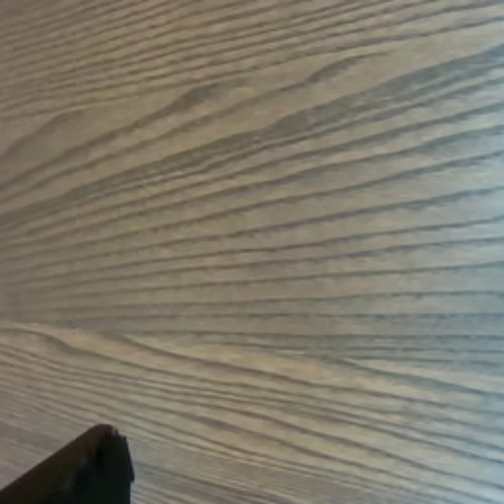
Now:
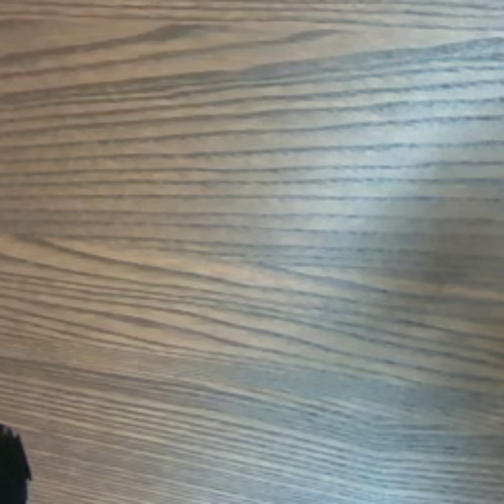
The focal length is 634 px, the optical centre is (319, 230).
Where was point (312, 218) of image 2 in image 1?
[374, 300]
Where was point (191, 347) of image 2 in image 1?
[271, 455]
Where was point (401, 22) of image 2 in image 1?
[442, 25]
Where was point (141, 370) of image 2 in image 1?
[227, 478]
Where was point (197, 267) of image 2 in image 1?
[262, 363]
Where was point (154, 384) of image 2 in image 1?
[242, 494]
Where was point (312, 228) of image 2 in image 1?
[376, 312]
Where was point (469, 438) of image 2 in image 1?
out of view
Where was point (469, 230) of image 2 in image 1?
out of view
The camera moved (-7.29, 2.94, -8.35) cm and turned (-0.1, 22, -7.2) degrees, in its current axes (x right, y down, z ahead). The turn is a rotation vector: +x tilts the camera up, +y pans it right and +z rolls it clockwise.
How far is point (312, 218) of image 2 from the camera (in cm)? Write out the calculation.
In image 1: (374, 300)
Lens distortion: small
With the camera's turn undone = (374, 300) rotated by (0.1, -22, 7.2) degrees = (115, 293)
Parallax in x = 115 - 312 = -197 px
Pixels from centre = 115 - 319 = -204 px
Depth = (focal length * move right - pixels from centre * move ahead) / parallax = (634 * (-7.29) - (-204) * (-8.35)) / (-197) = (-4621.86 - 1703.4) / (-197) = -6325.26 / (-197) = 32.1 cm
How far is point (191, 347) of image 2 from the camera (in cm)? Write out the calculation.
In image 1: (271, 455)
Lens distortion: small
With the camera's turn undone = (271, 455) rotated by (0.1, -22, 7.2) degrees = (-27, 456)
Parallax in x = -27 - 191 = -218 px
Pixels from centre = -27 - 319 = -346 px
Depth = (focal length * move right - pixels from centre * move ahead) / parallax = (634 * (-7.29) - (-346) * (-8.35)) / (-218) = (-4621.86 - 2889.1) / (-218) = -7510.96 / (-218) = 34.5 cm
